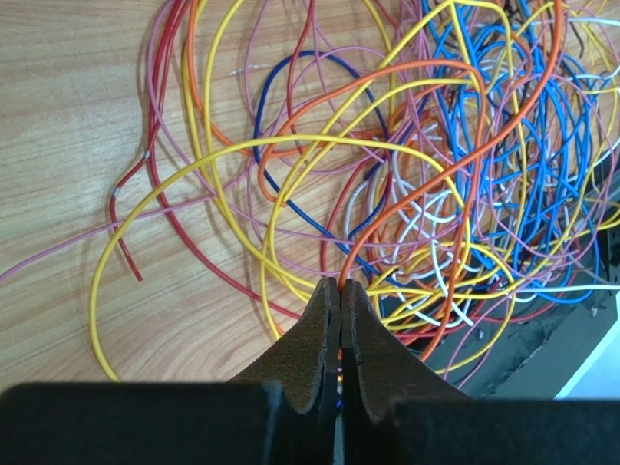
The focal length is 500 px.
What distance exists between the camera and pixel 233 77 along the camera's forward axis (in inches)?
7.20

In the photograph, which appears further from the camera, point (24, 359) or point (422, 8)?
point (422, 8)

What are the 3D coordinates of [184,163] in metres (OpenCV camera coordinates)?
(-0.043, -0.024, 0.175)

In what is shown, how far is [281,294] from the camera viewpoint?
0.206 metres

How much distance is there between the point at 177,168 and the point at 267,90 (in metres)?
0.046

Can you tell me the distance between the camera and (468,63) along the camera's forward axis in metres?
0.228

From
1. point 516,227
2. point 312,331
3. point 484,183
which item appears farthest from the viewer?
point 516,227

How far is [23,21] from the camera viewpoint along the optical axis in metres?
0.143

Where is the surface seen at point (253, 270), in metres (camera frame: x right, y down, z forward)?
(-0.022, 0.015, 0.197)

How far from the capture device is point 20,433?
0.032 m

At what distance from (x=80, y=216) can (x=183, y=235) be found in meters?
0.033

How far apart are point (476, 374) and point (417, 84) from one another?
7.19 inches

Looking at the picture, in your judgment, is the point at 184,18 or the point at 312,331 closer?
the point at 312,331

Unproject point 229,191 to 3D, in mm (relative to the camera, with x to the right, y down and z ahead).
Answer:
(-29, -15, 187)

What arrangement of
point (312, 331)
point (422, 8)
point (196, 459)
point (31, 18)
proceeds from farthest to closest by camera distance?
1. point (422, 8)
2. point (31, 18)
3. point (312, 331)
4. point (196, 459)

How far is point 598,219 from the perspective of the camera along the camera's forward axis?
1.234 ft

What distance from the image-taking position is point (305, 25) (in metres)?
0.199

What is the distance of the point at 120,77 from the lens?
0.524 feet

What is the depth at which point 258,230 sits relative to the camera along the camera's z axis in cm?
19.7

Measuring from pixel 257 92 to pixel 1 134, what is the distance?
8.4 cm

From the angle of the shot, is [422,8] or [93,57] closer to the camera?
[93,57]

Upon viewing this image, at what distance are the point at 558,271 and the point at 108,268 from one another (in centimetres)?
26.6
